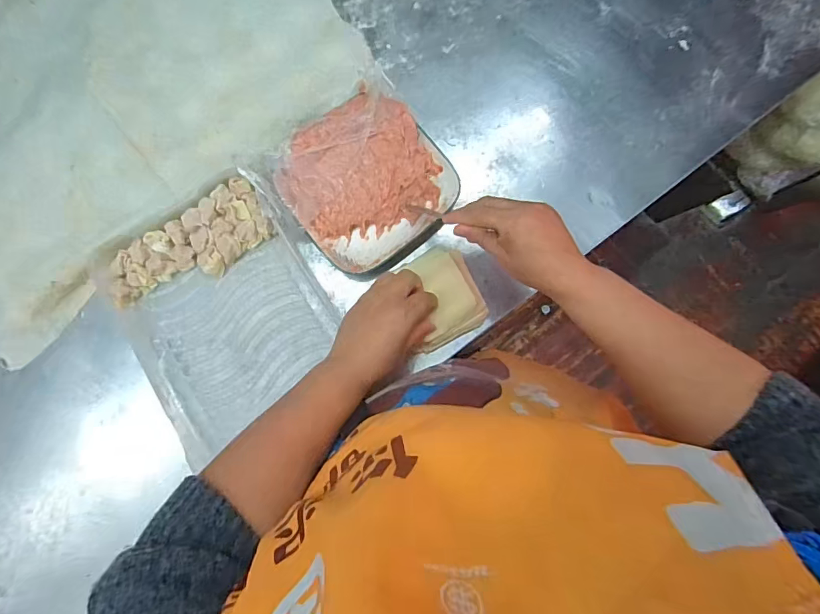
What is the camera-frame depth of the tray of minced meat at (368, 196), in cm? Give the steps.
Edge pixels: (315, 120), (414, 250)
Real size across the view ≈ 19.4 cm
Size in the image = sqrt((414 - 315)^2 + (250 - 120)^2) = 163 px
Focal length ≈ 450 px
Distance = focal length * real size / size in the image = 450 * 19.4 / 163 = 53.6 cm
